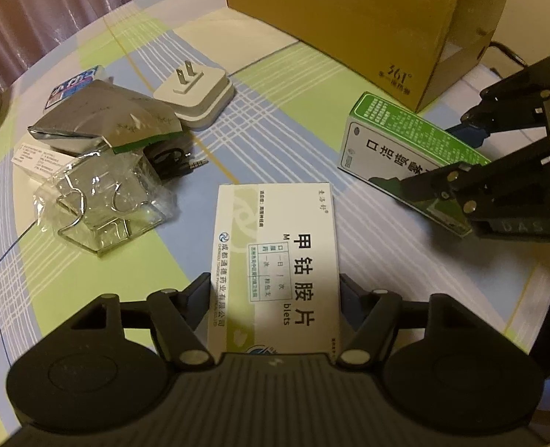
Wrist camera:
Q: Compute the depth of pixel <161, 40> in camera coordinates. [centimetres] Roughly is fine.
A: I'd say 31 centimetres.
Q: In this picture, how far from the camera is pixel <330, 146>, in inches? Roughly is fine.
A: I'd say 9 inches.
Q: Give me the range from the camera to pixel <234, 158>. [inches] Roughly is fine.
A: Around 9 inches.
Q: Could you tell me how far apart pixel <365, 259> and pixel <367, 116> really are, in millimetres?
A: That's roughly 94 millimetres.
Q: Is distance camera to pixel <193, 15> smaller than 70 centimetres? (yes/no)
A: yes
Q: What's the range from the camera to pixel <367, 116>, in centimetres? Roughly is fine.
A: I'd estimate 15 centimetres.
